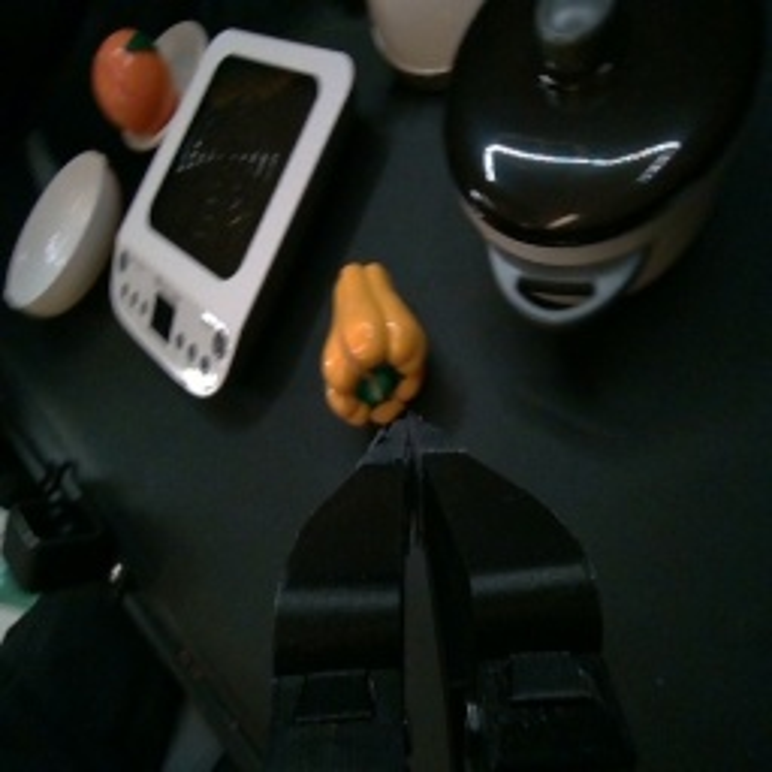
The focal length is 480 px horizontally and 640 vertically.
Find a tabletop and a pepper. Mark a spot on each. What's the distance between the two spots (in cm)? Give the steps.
Tabletop: at (680, 484), depth ≈ 18.9 cm
Pepper: at (369, 339), depth ≈ 21.7 cm
Offset in the image plane ≈ 13.4 cm
Depth offset = 21.7 - 18.9 = 2.8 cm
Total distance = √(offset in the image plane² + depth offset²) = √(13.4² + 2.8²) = 13.7 cm
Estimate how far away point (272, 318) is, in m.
0.31
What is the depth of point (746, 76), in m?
0.15
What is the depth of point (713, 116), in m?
0.15
